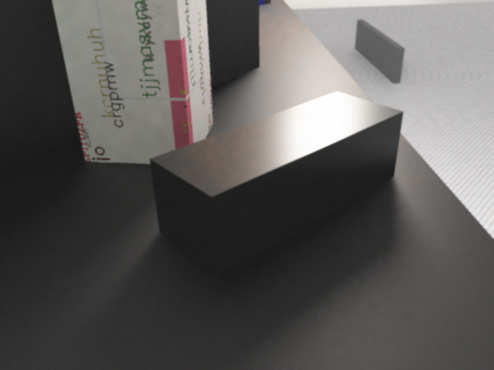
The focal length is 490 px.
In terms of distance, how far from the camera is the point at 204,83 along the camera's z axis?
1.151ft

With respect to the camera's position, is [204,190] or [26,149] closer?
[204,190]

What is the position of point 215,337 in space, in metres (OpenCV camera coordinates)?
(-0.012, 0.060, 0.195)

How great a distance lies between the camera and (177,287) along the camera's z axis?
220mm

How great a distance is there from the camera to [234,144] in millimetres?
250

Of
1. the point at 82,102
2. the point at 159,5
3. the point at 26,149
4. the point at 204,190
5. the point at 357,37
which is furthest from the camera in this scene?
the point at 357,37

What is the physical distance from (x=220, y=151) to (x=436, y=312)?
0.400ft

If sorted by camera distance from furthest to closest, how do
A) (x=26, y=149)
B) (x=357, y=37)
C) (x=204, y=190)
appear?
(x=357, y=37) → (x=26, y=149) → (x=204, y=190)

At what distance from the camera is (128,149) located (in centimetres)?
32.3

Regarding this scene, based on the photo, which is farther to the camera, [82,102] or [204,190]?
[82,102]

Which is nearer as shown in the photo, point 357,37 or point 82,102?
point 82,102

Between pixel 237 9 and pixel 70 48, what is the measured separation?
214 millimetres

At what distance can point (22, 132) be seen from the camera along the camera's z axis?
1.088 feet

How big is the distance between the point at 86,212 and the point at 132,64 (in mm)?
92

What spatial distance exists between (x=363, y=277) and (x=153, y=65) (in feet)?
0.562

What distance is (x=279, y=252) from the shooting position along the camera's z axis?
241 mm

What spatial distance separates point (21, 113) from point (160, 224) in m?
0.145

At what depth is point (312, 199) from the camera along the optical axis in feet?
0.836

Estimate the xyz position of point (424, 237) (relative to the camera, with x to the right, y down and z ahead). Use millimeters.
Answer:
(91, 27, 250)

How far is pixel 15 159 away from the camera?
33.3 cm

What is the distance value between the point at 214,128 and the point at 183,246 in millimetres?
155

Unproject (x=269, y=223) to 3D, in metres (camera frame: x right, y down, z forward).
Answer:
(0.011, 0.019, 0.238)

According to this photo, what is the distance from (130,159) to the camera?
327 millimetres
